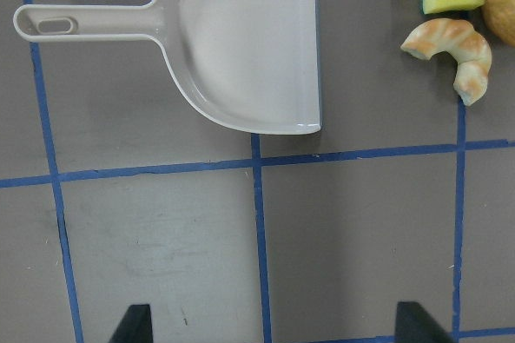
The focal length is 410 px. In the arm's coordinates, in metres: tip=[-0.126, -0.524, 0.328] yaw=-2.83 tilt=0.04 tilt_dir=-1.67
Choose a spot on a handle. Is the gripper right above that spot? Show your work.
Handle: at (39, 22)
Where the gripper would land: (256, 193)
Gap right in the picture: about -0.194 m
Gap up in the picture: about 0.171 m
Picture right, in the arm's axes = (cos(yaw), sin(yaw)) = (cos(-2.83), sin(-2.83)) = (-0.952, -0.307)
Picture up, in the arm's axes = (-sin(yaw), cos(yaw)) = (0.307, -0.952)
Move = gap right * picture right + gap up * picture up = -0.194 * (-0.952, -0.307) + 0.171 * (0.307, -0.952) = (0.237, -0.103) m
Goal = tip + move = (-0.126, -0.524) + (0.237, -0.103) = (0.111, -0.627) m
Length of the move = sqrt(0.237^2 + (-0.103)^2) = 0.258 m
Lined up (within 0.02 m)? 0.258 >= 0.02, so no
